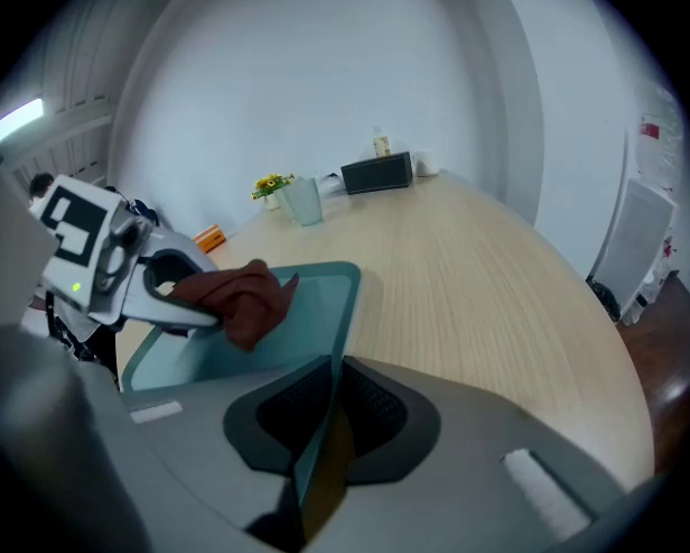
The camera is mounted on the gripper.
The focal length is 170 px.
Would you say pixel (390,286) is behind the cloth at (245,301), depth-wise, from the camera's view?
Answer: Yep.
How far is the cloth at (245,301) located from pixel (251,211)? Answer in mm. A rough figure will do. Reply in plain English.
Answer: They're about 1171 millimeters apart.
Depth to pixel (460,178), please. Answer in mm. A rough figure will do. Reply in plain English.
Answer: I'd say 430 millimeters.
Measure how far pixel (268,167) and pixel (479,307) are from each other. Answer in mm. A rough figure will do. Reply in plain English.
Answer: Somewhere around 1101 millimeters.
So how far away from us is pixel (419,305) in this picture? Answer in mm. A rough figure will do. Reply in plain English.
Answer: That's 133 millimeters.
Measure how far pixel (419,305) and pixel (460,178) are from each other. Answer in mm. A rough figure will do. Reply in plain English.
Answer: roughly 539 millimeters
